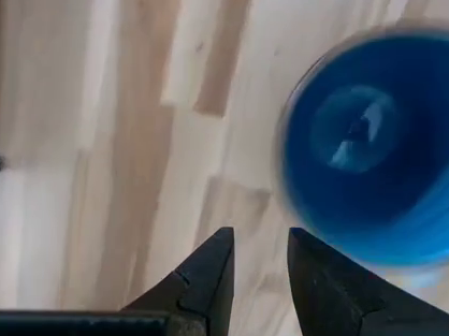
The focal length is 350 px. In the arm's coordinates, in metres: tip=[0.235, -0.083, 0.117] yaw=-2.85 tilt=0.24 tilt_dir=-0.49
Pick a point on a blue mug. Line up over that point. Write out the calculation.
Blue mug: at (408, 141)
Going straight down, the gripper lands at: (282, 177)
Gap right in the image: about 0.073 m
Gap up in the image: about 0.025 m
Image right, in the arm's axes = (cos(yaw), sin(yaw)) = (cos(-2.85), sin(-2.85)) = (-0.958, -0.287)
Image up, in the arm's axes = (-sin(yaw), cos(yaw)) = (0.287, -0.958)
Move = gap right * image right + gap up * image up = 0.073 * (-0.958, -0.287) + 0.025 * (0.287, -0.958) = (-0.063, -0.045) m
Target = tip + move = (0.235, -0.083) + (-0.063, -0.045) = (0.172, -0.128) m
Distance to move = sqrt((-0.063)^2 + (-0.045)^2) = 0.077 m
Lined up before the move (within 0.02 m)? 0.077 >= 0.02, so no
